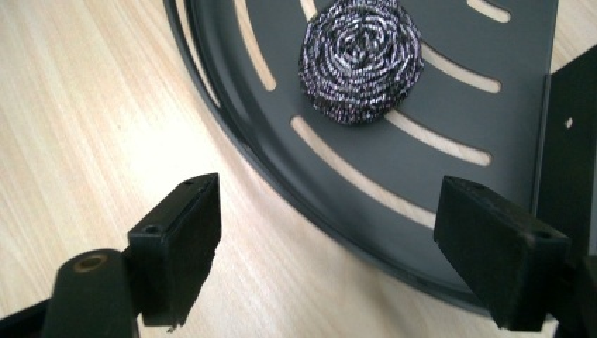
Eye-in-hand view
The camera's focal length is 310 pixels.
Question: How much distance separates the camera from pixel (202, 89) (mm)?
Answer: 151

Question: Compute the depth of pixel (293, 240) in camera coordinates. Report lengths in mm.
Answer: 170

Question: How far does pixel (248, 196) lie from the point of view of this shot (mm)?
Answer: 176

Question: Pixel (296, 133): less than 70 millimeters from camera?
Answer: no

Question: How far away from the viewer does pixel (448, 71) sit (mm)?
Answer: 169

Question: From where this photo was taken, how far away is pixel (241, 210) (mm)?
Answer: 175

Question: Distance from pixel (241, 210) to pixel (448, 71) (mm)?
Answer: 140

